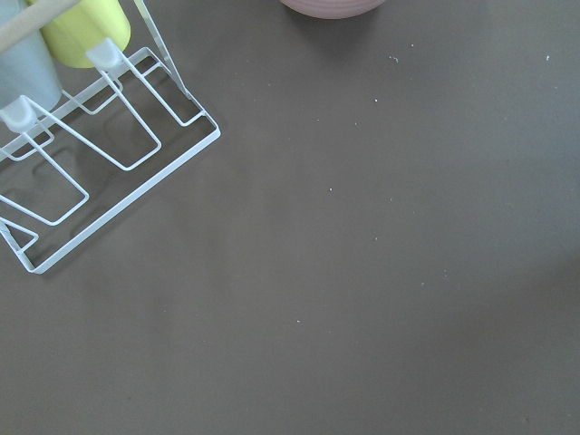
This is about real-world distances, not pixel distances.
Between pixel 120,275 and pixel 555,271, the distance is 421 millimeters.
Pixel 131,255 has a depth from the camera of 425 millimeters.
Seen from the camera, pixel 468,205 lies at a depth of 417 millimeters.
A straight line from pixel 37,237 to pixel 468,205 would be 441 millimeters long.
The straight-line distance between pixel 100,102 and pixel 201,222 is 191 millimeters.
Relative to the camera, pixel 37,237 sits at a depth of 438 millimeters.
